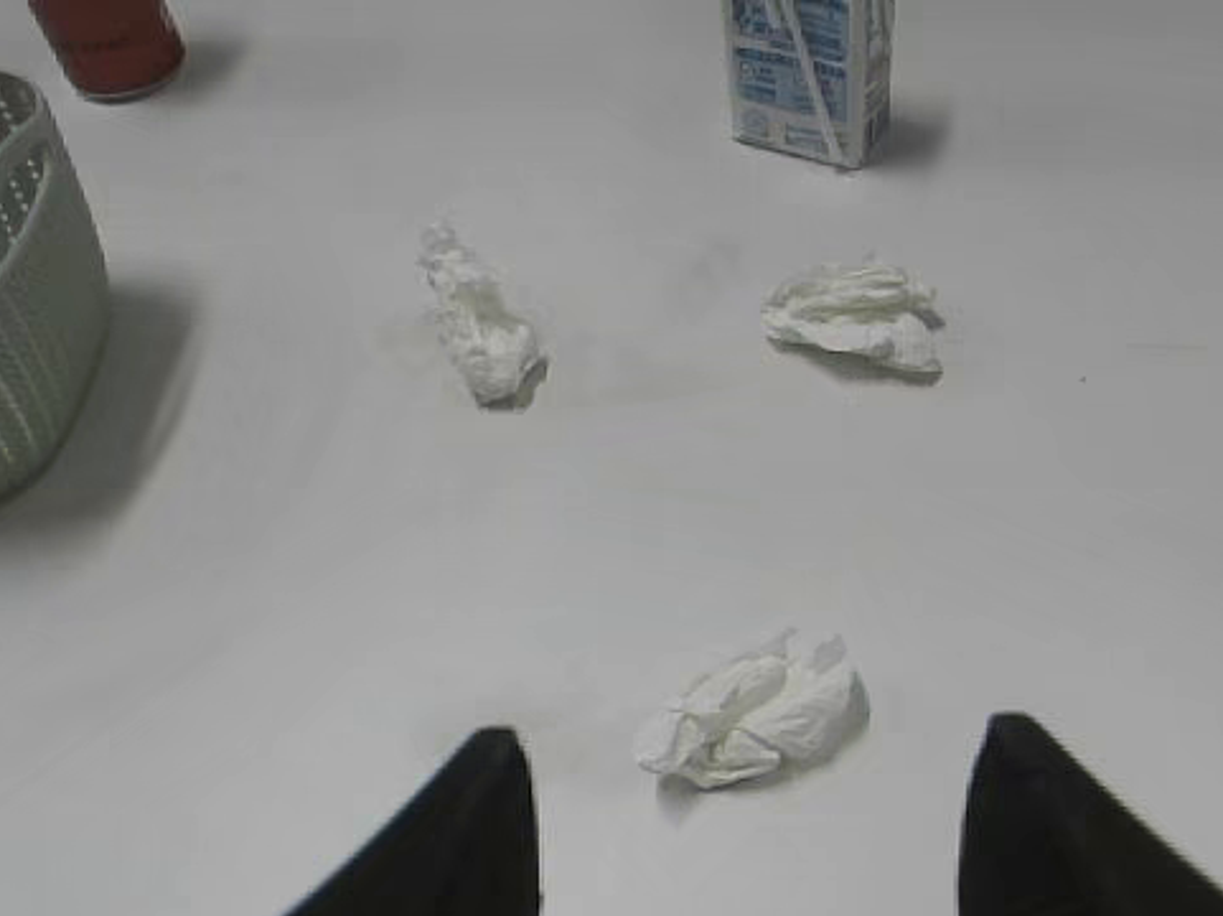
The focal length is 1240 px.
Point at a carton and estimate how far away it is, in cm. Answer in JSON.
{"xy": [809, 80], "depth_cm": 52.5}
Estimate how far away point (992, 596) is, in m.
0.408
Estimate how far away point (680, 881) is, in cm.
35.5
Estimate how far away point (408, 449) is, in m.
0.465
